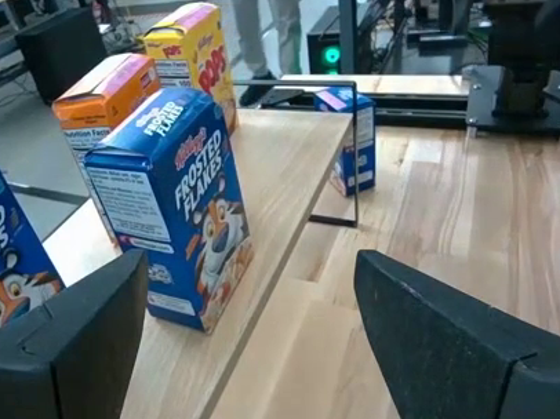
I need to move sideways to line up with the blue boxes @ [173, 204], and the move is three centimetres left.
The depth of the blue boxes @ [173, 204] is twenty-two centimetres.
